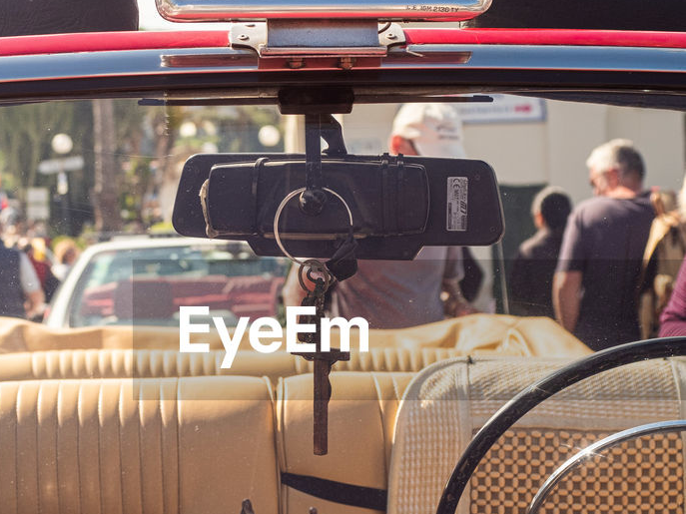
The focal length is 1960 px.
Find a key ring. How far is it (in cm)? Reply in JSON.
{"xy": [284, 207], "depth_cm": 168.5}
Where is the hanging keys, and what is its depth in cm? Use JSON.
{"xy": [318, 355], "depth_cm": 169.7}
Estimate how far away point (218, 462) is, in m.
1.718
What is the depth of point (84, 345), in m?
1.720
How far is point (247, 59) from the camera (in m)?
1.685
